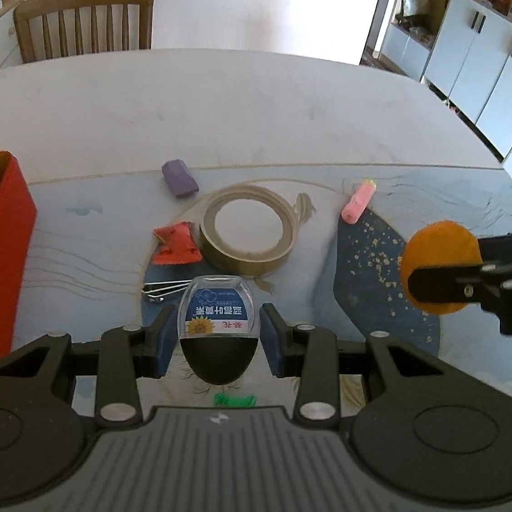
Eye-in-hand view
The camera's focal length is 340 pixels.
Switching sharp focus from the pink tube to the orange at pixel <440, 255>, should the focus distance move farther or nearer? Nearer
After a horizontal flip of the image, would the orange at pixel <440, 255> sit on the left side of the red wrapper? Yes
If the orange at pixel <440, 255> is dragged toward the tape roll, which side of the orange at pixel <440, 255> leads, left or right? Left
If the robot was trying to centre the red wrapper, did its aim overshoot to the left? No
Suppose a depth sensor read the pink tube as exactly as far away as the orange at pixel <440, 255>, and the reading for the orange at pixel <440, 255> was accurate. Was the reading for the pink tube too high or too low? Too low
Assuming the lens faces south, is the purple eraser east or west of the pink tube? East
